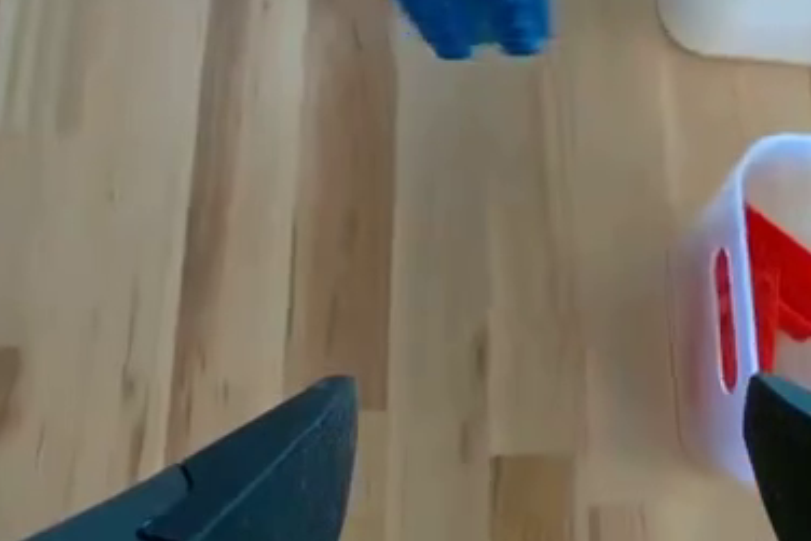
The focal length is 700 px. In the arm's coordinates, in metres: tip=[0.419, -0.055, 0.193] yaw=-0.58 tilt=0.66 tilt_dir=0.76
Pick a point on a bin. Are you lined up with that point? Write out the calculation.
Bin: pixel (753, 5)
Going straight down, the gripper lands at: (435, 454)
Offset right in the picture ≈ 0.135 m
Offset up in the picture ≈ 0.199 m
Picture right, in the arm's axes = (cos(yaw), sin(yaw)) = (cos(-0.58), sin(-0.58)) = (0.836, -0.548)
Picture up, in the arm's axes = (-sin(yaw), cos(yaw)) = (0.548, 0.836)
Move = offset right × picture right + offset up × picture up = 0.135 × (0.836, -0.548) + 0.199 × (0.548, 0.836) = (0.222, 0.092) m
Goal = tip + move = (0.419, -0.055) + (0.222, 0.092) = (0.641, 0.037) m
Length of the move = √(0.222² + 0.092²) = 0.240 m
Lined up (within 0.02 m)? 0.240 ≥ 0.02, so no
